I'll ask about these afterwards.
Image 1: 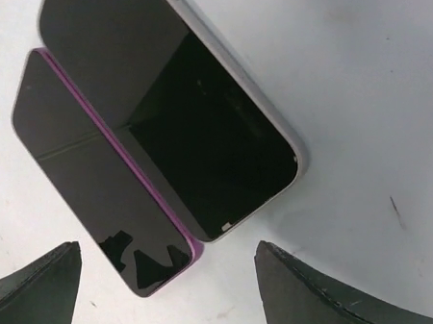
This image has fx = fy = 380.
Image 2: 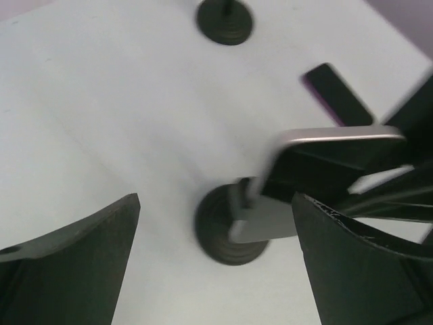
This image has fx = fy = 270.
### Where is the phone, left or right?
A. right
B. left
A.

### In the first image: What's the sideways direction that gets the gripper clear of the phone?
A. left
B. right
B.

